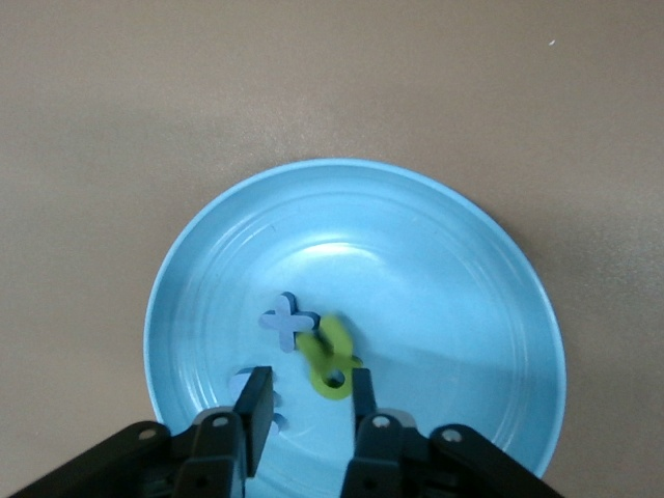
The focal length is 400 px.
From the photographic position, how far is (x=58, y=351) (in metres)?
0.250

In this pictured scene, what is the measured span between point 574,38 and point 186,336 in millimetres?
235

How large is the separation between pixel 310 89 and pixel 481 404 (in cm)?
17.6

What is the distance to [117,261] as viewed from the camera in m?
0.234

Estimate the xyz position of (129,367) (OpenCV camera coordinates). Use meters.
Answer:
(-0.124, 0.069, 0.241)

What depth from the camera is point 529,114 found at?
182 mm

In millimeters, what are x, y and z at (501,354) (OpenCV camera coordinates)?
(78, 47, 187)

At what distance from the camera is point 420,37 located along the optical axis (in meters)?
0.187

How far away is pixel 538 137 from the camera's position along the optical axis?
182 millimetres

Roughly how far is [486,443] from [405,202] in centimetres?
10.7

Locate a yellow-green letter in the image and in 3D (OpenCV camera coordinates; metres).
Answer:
(332, 359), at (-0.001, 0.053, 0.200)

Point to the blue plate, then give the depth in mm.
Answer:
[436, 258], 190 mm

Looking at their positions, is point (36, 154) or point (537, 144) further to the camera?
point (36, 154)

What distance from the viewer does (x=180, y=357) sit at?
0.708ft

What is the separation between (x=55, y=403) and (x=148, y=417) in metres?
0.067

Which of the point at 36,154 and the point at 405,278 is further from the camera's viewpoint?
the point at 36,154

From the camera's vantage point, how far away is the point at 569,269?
18.6cm

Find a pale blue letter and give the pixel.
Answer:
[242, 384]

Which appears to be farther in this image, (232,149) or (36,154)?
(36,154)

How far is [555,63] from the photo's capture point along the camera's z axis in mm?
178
